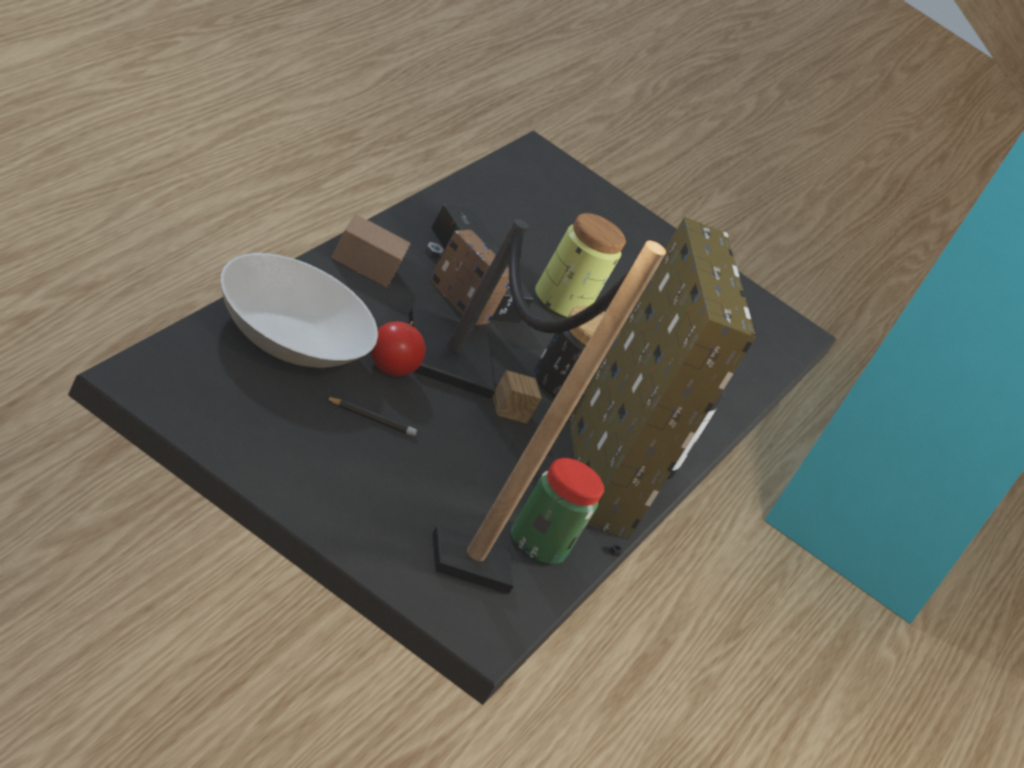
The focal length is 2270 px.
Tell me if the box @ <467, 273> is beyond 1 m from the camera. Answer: yep
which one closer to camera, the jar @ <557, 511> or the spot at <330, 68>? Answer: the jar @ <557, 511>
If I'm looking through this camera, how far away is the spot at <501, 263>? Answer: 2.55 m
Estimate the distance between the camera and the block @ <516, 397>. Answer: 2.56 m
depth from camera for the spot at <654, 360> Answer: 2.44 m
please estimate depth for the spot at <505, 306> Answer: 2.73 m
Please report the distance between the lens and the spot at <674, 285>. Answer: 2.46 m
